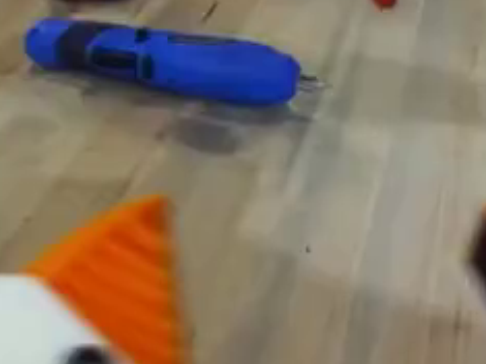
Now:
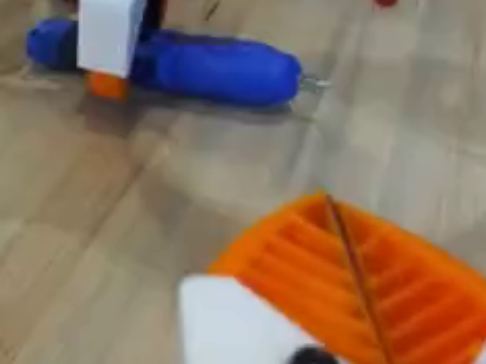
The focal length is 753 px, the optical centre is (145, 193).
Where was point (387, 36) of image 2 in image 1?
[386, 37]
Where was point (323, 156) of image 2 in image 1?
[322, 157]
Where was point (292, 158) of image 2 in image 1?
[291, 158]
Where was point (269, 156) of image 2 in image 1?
[268, 156]
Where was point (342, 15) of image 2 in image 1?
[340, 16]
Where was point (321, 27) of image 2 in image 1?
[320, 29]
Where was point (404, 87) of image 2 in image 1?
[402, 89]
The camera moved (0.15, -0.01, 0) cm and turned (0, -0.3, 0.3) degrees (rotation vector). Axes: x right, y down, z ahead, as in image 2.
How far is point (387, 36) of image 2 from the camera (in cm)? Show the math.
In image 1: (386, 37)
Lens distortion: small
Corrected for the turn = (386, 37) rotated by (0, 0.3, -0.3) degrees = (390, 35)
Disparity in x = 390 − 387 = 3 px, too small to triangulate
Depth by eye ≈ 65.6 cm
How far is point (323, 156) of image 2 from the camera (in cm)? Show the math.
In image 1: (322, 157)
Lens distortion: small
Corrected for the turn = (322, 157) rotated by (0, 0.3, -0.3) degrees = (326, 156)
Disparity in x = 326 − 323 = 3 px, too small to triangulate
Depth by eye ≈ 50.5 cm
